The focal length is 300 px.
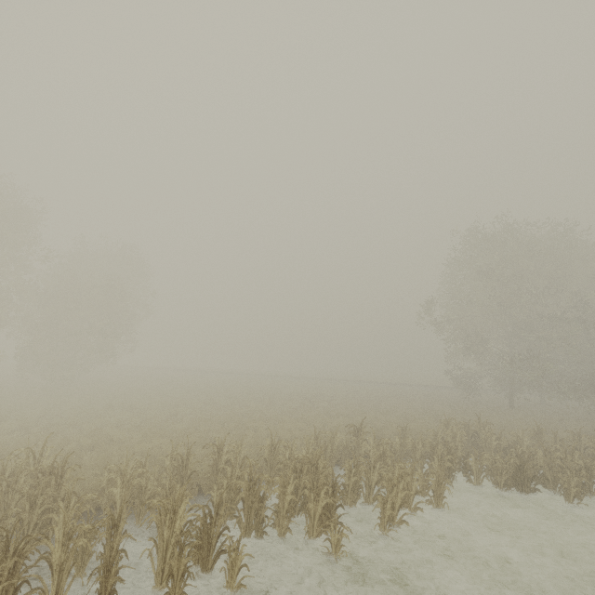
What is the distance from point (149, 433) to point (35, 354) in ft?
63.2

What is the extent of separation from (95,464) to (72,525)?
5641mm

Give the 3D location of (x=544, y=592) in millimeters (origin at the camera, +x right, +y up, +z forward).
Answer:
(5840, -6984, 7039)

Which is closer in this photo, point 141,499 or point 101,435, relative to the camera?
point 141,499

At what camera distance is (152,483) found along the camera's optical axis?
857 cm

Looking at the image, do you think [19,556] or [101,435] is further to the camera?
[101,435]

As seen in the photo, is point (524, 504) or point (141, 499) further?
point (524, 504)

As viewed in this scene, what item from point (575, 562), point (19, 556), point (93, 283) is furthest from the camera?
point (93, 283)

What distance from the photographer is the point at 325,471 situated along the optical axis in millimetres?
8969

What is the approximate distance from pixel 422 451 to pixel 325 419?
771 centimetres

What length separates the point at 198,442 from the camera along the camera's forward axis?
13.4m

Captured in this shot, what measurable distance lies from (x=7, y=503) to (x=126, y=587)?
3.58m

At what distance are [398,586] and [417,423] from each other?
13.3 m

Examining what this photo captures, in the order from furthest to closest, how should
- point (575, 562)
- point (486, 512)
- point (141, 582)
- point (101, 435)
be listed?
point (101, 435)
point (486, 512)
point (575, 562)
point (141, 582)

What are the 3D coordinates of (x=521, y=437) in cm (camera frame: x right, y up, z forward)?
(1065, -666, 1416)

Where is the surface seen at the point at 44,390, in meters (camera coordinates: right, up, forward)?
(-20.65, -7.62, 24.25)

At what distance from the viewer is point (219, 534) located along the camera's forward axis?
6609mm

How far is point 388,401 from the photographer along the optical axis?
28.0 metres

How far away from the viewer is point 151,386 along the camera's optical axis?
102ft

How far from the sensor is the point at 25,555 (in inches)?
206

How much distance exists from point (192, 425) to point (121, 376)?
90.6 feet

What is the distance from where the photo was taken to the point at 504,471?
444 inches

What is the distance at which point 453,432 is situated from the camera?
530 inches
